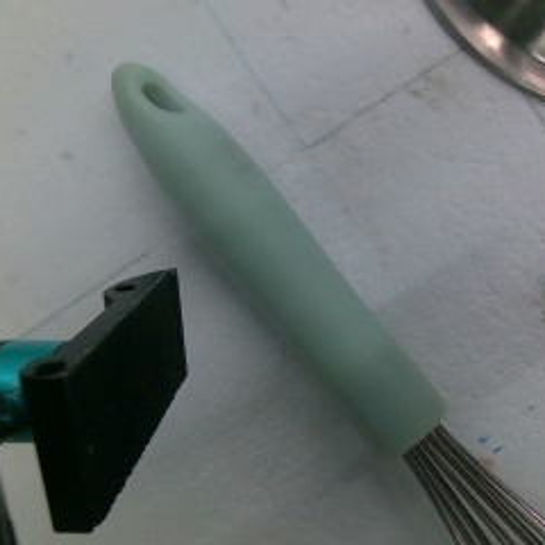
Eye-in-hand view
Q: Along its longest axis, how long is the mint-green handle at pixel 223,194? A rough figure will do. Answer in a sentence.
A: Lengthwise, the mint-green handle at pixel 223,194 comes in at around 129 millimetres.
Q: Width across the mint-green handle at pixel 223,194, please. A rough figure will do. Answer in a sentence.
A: The real width of the mint-green handle at pixel 223,194 is roughly 23 millimetres.
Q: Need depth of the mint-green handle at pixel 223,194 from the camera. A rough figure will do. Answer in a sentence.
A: The estimated depth of the mint-green handle at pixel 223,194 from the camera is 127 millimetres.
